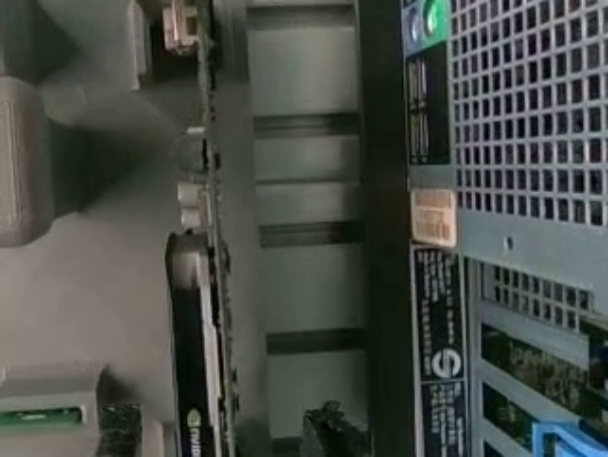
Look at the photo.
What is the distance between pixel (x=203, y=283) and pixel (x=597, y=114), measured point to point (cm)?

9.8

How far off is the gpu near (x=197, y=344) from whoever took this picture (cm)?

19.3

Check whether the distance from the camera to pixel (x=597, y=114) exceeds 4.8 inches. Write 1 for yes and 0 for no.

1

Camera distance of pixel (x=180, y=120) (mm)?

261

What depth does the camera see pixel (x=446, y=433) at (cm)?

27.5

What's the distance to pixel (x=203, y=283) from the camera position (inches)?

7.6

